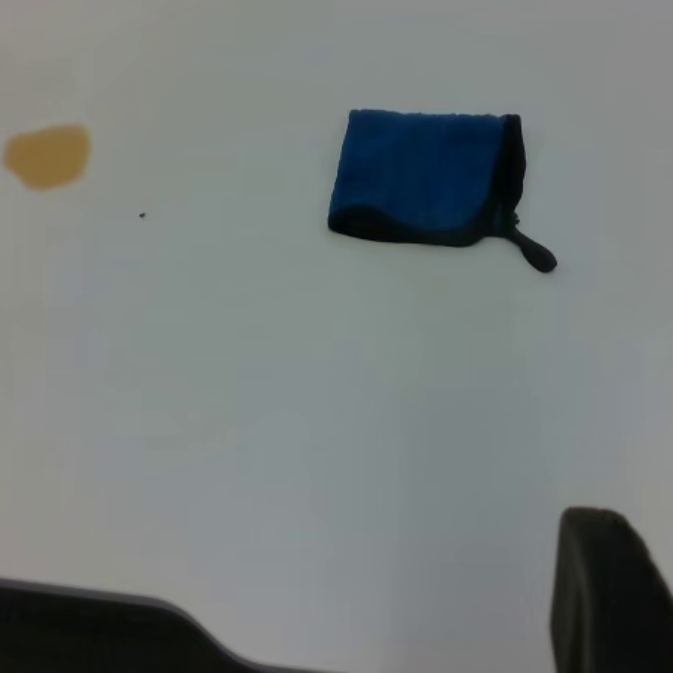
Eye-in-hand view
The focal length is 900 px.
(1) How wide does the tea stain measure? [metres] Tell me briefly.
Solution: The width of the tea stain is 0.055 m.
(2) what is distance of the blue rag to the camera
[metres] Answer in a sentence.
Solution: The distance between the lens and the blue rag is 0.606 m.
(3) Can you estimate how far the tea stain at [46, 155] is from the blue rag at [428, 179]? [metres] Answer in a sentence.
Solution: The blue rag and the tea stain are 0.262 m apart.
